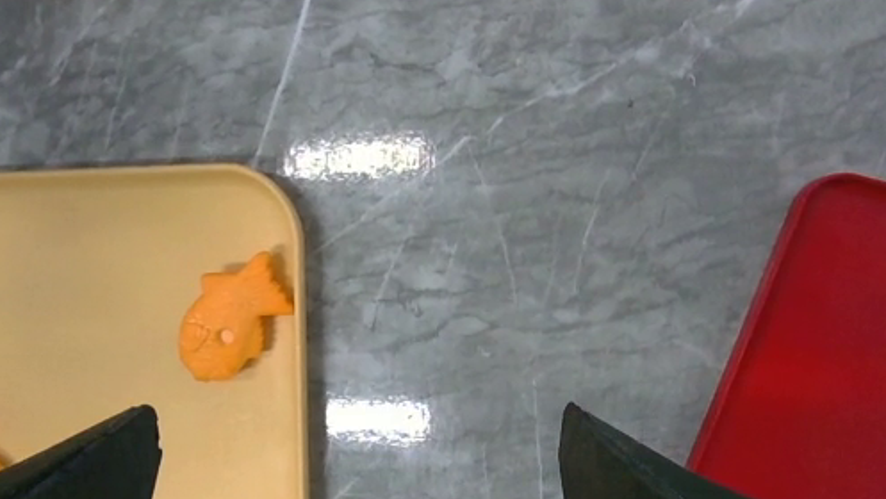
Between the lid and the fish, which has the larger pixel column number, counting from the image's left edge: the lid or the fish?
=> The lid.
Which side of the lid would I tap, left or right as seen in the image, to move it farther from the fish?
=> Left.
